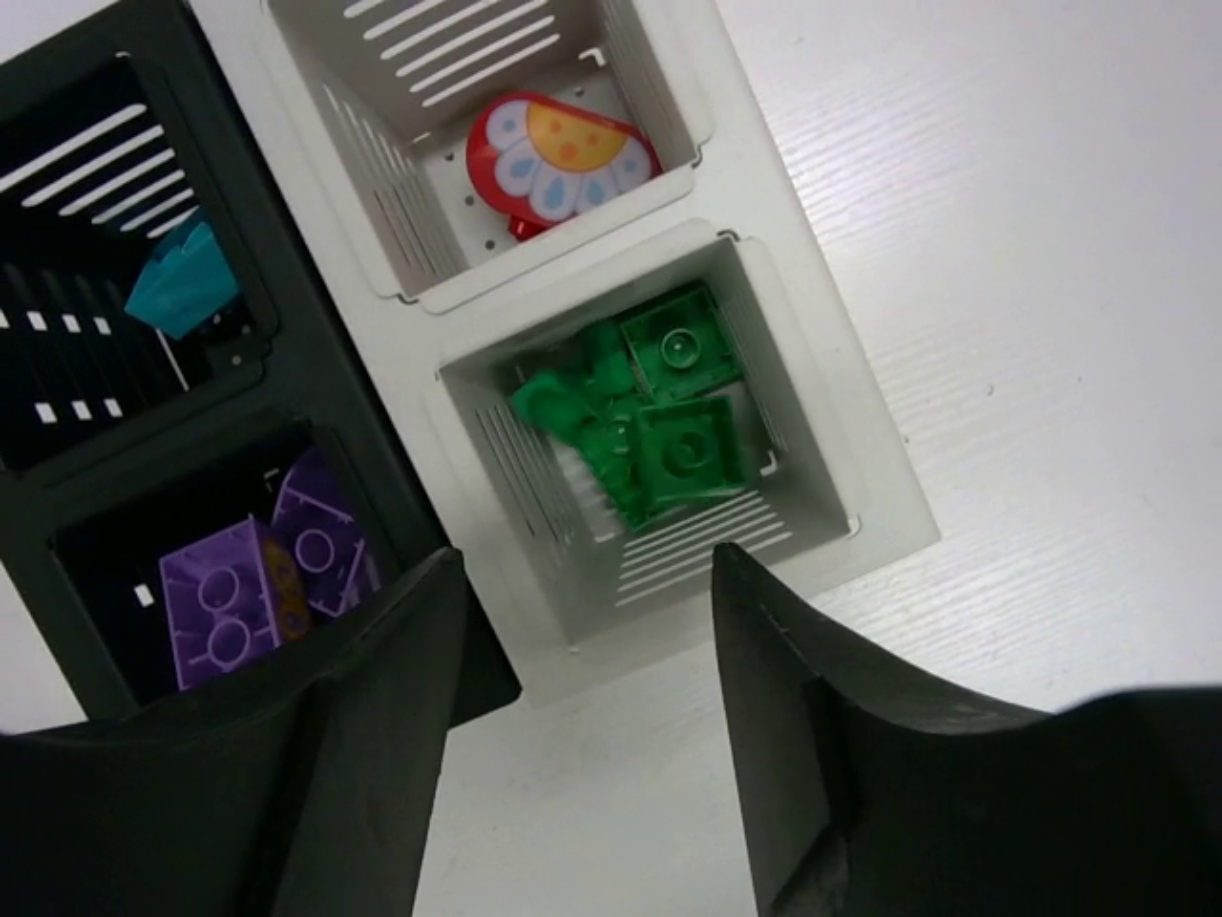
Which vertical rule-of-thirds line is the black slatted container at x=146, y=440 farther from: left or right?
Right

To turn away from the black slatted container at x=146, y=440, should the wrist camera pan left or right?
Right

